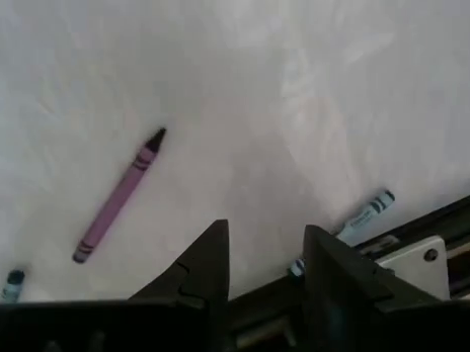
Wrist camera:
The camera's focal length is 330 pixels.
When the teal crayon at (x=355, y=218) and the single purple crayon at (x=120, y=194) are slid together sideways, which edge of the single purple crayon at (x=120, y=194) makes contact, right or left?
Right

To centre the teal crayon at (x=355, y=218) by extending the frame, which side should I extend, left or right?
Right

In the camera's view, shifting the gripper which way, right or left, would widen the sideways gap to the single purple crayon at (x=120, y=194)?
Right

